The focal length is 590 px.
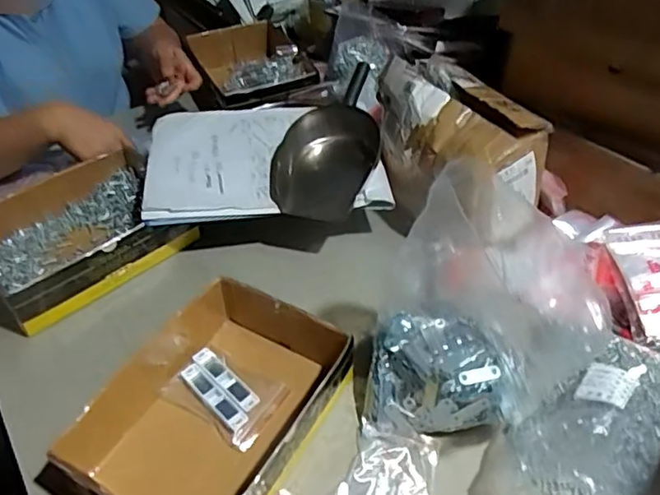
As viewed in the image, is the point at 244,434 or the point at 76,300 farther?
the point at 76,300

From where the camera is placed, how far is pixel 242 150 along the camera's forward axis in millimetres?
803

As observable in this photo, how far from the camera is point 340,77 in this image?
91.5cm

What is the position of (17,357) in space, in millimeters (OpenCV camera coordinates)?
(-360, 127, 678)

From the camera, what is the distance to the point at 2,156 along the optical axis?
848 mm

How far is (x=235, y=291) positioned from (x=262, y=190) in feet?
0.574

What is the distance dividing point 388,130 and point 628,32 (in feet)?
0.947

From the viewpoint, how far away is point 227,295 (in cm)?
64.1

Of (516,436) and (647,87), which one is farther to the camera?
(647,87)

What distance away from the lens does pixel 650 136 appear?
0.701 meters

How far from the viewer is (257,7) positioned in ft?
4.238

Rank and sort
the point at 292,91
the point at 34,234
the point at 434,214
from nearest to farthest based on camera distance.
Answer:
the point at 434,214, the point at 34,234, the point at 292,91

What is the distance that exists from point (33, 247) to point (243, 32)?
0.582 m

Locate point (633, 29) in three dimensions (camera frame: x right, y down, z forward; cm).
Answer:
(32.2, -23.2, 62.5)

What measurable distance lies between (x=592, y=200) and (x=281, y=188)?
0.478 m

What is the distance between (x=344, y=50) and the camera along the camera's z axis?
93.9 centimetres

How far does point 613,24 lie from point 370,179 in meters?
0.317

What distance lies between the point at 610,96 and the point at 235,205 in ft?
1.530

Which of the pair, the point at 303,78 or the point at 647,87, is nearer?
the point at 647,87

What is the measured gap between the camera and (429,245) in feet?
1.839

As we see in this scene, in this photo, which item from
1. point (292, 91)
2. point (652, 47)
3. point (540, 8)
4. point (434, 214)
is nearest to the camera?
point (434, 214)

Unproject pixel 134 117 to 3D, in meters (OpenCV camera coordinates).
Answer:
(-0.335, -0.222, 1.010)

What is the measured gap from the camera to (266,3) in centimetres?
125.6
